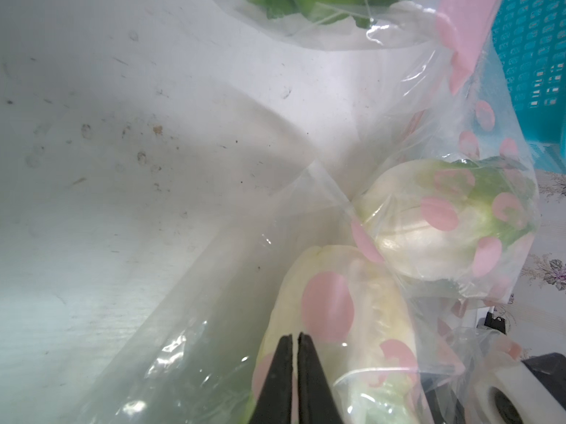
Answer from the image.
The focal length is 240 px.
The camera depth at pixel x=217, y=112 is 5.3 inches.
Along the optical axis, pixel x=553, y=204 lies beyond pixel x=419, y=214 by 18.2 inches.
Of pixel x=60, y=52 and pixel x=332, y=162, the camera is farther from pixel x=332, y=162.
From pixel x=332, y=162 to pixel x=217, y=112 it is 3.5 inches.
